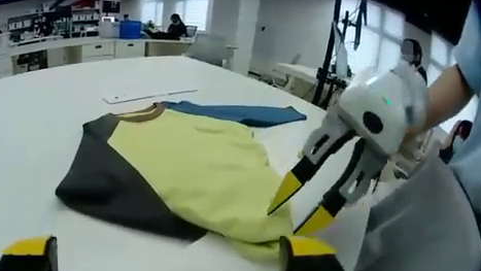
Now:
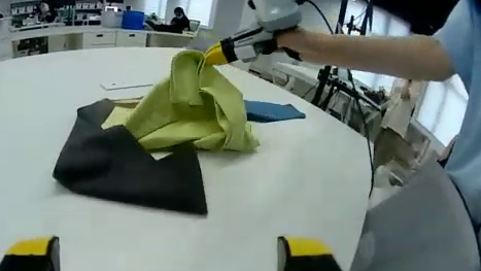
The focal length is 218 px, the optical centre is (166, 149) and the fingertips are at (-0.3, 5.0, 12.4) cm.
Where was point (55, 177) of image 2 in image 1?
[57, 196]
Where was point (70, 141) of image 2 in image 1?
[77, 159]
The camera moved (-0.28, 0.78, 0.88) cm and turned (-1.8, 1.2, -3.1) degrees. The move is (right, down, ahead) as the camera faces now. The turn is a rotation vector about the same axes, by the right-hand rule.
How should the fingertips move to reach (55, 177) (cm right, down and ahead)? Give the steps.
In image 1: (57, 196)
Lens distortion: too large to triangulate
Depth by eye ~ 22.8 cm
Right of the camera ~ -12.9 cm
Down from the camera ~ 3.3 cm
From the fingertips = (right, down, depth) - fingertips = (-12.9, 3.3, 22.8) - (-0.3, 5.0, 12.4) = (-12.6, -1.7, 10.4) cm
Between the fingers? no
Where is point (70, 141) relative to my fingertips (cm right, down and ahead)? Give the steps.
In image 1: (77, 159)
Lens distortion: small
With the camera's turn undone = (77, 159) rotated by (1.8, -1.2, 3.1) degrees = (71, 147)
Parallax in y = 147 - 141 = 6 px, too small to triangulate
Depth by eye ~ 28.1 cm
Right of the camera ~ -13.2 cm
Down from the camera ~ -1.1 cm
From the fingertips = (right, down, depth) - fingertips = (-13.2, -1.1, 28.1) - (-0.3, 5.0, 12.4) = (-12.9, -6.1, 15.7) cm
Between the fingers? no
